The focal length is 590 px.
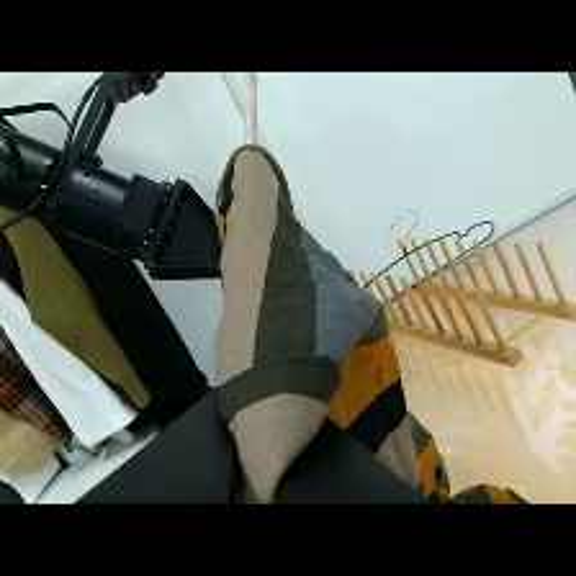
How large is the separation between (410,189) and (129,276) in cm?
48.2

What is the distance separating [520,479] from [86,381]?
0.646 metres

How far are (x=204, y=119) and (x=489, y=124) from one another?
47.4 cm

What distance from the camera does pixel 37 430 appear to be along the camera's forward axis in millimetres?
1006

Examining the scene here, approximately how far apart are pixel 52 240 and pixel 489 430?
66.7cm

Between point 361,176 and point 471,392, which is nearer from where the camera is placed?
point 471,392

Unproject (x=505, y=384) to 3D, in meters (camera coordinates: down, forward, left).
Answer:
(0.072, 0.644, -0.279)

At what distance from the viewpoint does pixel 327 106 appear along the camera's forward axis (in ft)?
3.037

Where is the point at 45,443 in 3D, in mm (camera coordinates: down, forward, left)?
(213, 1008, 349)

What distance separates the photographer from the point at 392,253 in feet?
3.269

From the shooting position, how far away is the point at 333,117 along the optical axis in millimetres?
931

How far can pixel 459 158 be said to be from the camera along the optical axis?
98.3cm

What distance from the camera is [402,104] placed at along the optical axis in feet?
3.098

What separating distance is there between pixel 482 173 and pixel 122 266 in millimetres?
621

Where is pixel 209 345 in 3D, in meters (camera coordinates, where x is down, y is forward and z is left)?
(0.047, 1.033, 0.070)

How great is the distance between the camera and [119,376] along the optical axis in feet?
3.063

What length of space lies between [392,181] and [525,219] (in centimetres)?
26.9

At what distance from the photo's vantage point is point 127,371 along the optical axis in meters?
0.940

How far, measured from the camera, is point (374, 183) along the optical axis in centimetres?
96.4

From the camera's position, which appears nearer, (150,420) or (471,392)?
(471,392)
